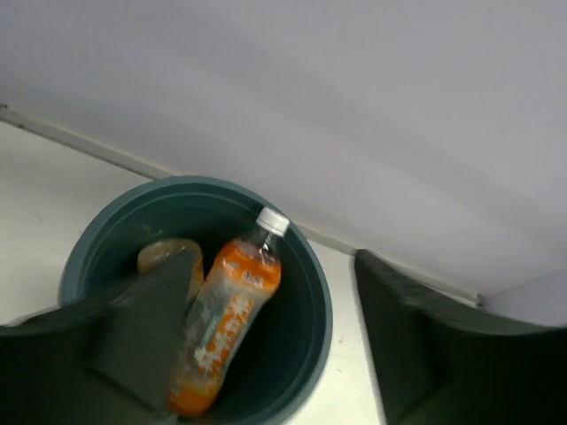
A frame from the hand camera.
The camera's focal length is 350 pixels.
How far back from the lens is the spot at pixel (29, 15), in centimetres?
41.9 centimetres

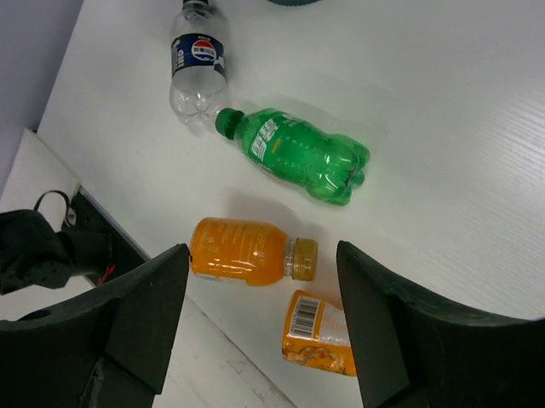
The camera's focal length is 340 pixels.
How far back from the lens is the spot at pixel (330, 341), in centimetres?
26.5 centimetres

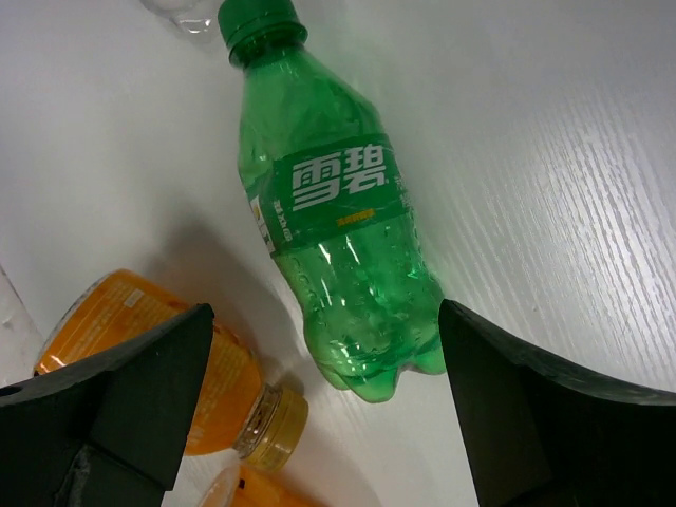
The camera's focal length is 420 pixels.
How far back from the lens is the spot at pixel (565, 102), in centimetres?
16.8 centimetres

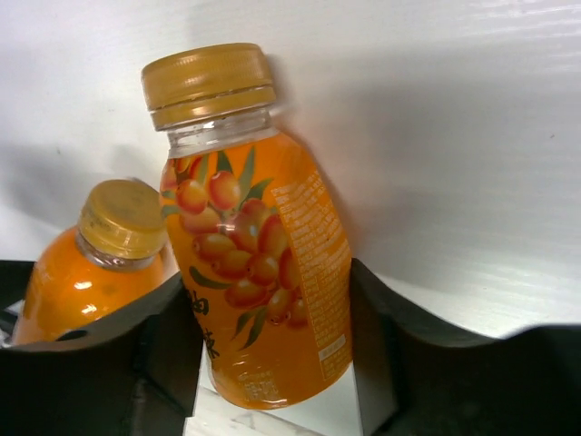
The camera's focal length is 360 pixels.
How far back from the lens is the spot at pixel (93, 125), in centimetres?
18.8 centimetres

